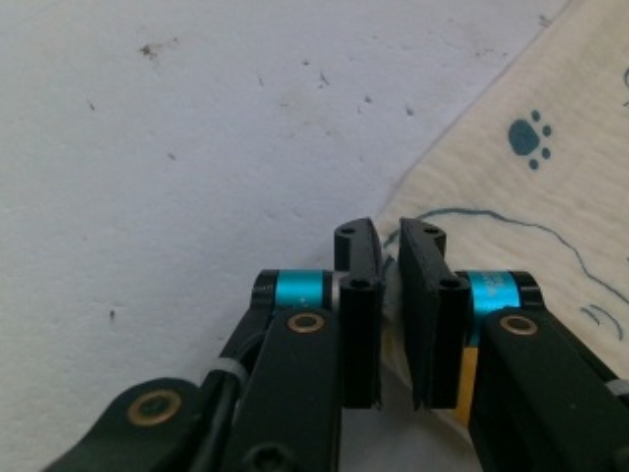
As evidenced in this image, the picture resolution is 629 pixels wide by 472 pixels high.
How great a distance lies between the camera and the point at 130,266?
11.1 centimetres

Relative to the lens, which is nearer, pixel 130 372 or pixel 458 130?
pixel 130 372

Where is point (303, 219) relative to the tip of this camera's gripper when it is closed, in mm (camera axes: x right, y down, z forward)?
(-21, -11, 7)

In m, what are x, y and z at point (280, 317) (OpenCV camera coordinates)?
(-0.006, 0.014, 0.072)

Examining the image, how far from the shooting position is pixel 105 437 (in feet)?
0.18

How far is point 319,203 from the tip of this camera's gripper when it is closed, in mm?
24

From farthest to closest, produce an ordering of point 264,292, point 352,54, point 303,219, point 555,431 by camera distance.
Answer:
point 352,54 → point 303,219 → point 264,292 → point 555,431

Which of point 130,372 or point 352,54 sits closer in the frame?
point 130,372

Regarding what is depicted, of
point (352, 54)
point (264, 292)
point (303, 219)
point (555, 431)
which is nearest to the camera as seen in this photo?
point (555, 431)

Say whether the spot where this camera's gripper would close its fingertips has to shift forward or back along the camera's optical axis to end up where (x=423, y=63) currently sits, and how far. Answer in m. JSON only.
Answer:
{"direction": "forward", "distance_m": 0.034}

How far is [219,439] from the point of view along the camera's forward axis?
0.187 feet

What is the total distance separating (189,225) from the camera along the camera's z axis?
0.382 feet

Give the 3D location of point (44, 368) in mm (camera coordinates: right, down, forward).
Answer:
(-61, 30, 100)

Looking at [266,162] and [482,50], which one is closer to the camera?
[266,162]

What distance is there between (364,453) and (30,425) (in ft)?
0.24

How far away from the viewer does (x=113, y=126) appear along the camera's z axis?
130 millimetres

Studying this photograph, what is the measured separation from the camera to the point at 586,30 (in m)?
0.16

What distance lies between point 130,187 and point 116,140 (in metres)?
0.02

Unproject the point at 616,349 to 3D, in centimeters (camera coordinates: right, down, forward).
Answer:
(6.9, 2.6, 9.2)

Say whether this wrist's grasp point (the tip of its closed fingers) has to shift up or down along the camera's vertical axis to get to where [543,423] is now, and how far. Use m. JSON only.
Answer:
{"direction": "down", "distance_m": 0.017}

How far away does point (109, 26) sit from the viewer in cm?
14.8

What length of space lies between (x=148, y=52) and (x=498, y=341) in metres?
0.14

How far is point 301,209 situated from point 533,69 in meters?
0.10

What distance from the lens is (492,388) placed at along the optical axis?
6.6 centimetres

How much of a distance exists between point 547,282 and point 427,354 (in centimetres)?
3.9

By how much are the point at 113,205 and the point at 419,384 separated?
3.60 inches

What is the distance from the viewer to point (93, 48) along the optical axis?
14.3 centimetres
